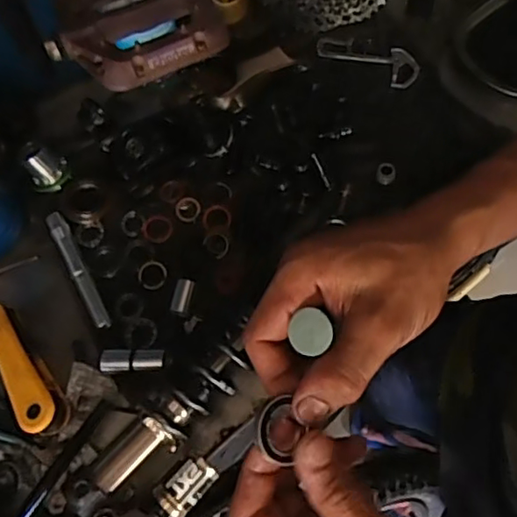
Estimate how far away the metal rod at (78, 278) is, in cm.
55.1
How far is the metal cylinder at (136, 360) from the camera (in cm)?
50.7
